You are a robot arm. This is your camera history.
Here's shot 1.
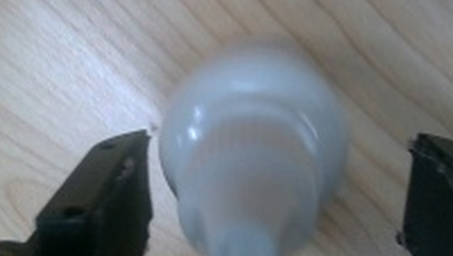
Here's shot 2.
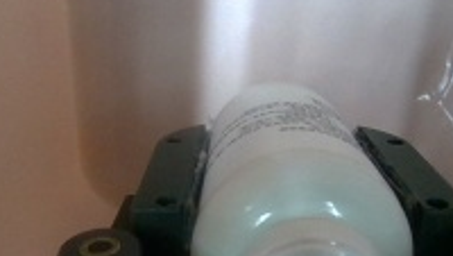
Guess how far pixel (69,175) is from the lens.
Approximately 5.9 inches.
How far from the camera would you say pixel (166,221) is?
Approximately 3.0 inches.
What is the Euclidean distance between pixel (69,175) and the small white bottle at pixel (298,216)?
Approximately 3.8 inches.
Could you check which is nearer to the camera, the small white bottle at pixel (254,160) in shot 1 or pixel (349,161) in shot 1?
The small white bottle at pixel (254,160) in shot 1.
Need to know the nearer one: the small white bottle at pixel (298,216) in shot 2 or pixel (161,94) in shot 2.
The small white bottle at pixel (298,216) in shot 2.
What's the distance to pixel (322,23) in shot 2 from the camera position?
Approximately 5.1 inches.
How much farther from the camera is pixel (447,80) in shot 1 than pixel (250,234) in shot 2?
2.0 inches.
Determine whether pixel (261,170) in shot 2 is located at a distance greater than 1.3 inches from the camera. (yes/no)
Yes.
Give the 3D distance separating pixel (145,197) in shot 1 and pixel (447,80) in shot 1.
Approximately 3.1 inches.
